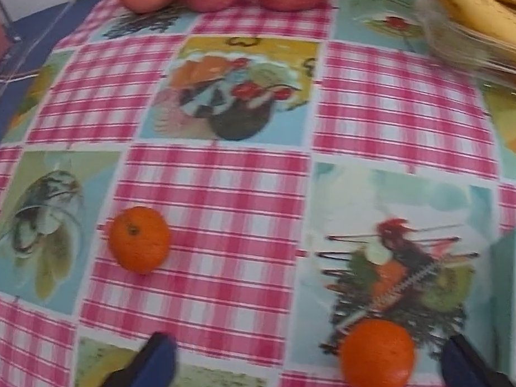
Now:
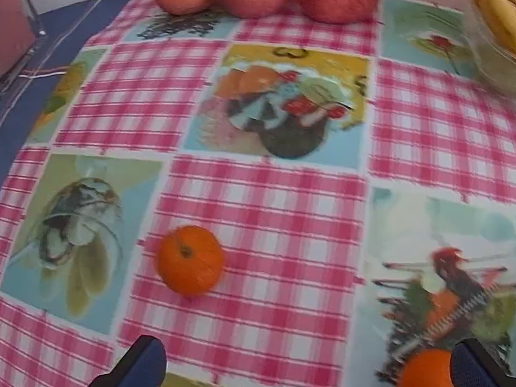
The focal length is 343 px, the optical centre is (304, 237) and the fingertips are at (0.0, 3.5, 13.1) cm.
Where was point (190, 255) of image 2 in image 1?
[137, 234]
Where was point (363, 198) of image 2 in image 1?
[306, 173]
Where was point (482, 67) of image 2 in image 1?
[434, 42]
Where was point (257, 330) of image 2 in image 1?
[203, 304]
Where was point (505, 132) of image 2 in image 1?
[458, 104]
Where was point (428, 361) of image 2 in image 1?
[374, 333]
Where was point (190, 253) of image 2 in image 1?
[138, 231]
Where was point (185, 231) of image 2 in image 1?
[134, 211]
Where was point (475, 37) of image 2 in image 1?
[426, 14]
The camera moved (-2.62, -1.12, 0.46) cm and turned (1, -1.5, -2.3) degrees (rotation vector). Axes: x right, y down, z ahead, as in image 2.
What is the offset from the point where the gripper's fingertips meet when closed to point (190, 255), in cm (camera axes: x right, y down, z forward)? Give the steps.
Match in image 1: (137, 234)
Lens distortion: too large to triangulate
Estimated depth ≈ 15.6 cm
Right of the camera ≈ -5.4 cm
Down from the camera ≈ 0.9 cm
From the fingertips = (right, down, depth) - fingertips = (-5.4, 0.9, 15.6) - (0.0, 3.5, 13.1) = (-5.4, -2.6, 2.5) cm
Between the fingers? no
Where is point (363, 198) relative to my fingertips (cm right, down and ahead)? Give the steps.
Match in image 1: (306, 173)
Lens distortion: small
Corrected for the turn = (306, 173) rotated by (-1, 1.5, 2.3) degrees = (317, 179)
Disparity in x = 317 - 363 = -46 px
Pixels from centre = 317 - 304 = 13 px
Depth = (focal length × move right - pixels from centre × move ahead) / disparity = (343 × (-2.62) - 13 × 0.46) / (-46) = (-898.66 - 5.98) / (-46) = -904.64 / (-46) = 19.7 cm
Right of the camera = (x - centre x) × depth / focal length = (363 - 304) × 19.7 / 343 = 3.4 cm
Down from the camera = (y - centre y) × depth / focal length = (198 - 237) × 19.7 / 343 = -2.2 cm
From the fingertips = (right, down, depth) - fingertips = (3.4, -2.2, 19.7) - (0.0, 3.5, 13.1) = (3.4, -5.7, 6.6) cm
Between the fingers? no
